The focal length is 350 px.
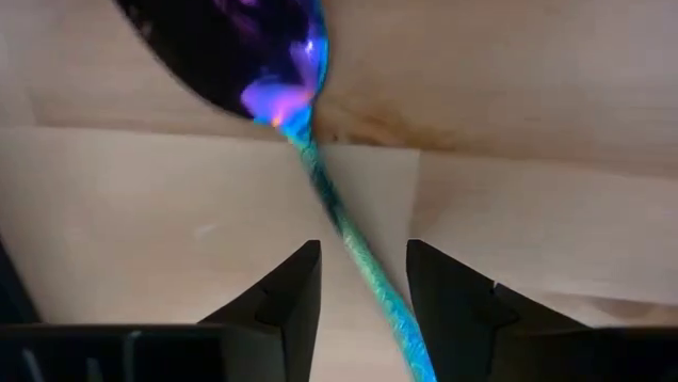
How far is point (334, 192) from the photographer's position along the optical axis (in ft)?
0.367

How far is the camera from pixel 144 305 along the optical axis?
144mm

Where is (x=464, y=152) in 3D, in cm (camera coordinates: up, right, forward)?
(1.1, 3.7, 10.1)

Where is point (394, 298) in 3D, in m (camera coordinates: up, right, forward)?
(-0.039, 0.021, 0.126)

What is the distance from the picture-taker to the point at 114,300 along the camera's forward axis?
0.477 ft

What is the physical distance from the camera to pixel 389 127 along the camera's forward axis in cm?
10.1

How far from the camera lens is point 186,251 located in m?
0.129

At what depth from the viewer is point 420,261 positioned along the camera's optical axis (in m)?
0.093

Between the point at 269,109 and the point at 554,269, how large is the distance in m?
0.105

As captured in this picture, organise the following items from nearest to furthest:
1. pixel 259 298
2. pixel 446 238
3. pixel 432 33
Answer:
pixel 259 298 < pixel 432 33 < pixel 446 238

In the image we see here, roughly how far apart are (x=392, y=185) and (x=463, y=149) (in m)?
0.023

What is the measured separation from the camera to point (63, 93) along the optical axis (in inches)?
4.29

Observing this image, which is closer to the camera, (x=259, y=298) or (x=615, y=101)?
(x=259, y=298)

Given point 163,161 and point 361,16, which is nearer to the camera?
point 361,16

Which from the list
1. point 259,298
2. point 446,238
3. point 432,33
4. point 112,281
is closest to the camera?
point 259,298

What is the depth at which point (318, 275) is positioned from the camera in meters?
0.087

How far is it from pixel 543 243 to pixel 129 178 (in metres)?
0.141

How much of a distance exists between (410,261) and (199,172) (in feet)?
0.244

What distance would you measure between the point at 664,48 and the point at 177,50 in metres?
0.126

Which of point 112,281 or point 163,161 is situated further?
point 112,281

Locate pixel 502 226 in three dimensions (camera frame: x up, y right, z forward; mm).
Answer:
(-11, 52, 109)

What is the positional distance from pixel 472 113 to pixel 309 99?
0.046 metres

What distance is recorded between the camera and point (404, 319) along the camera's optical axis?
0.426 ft
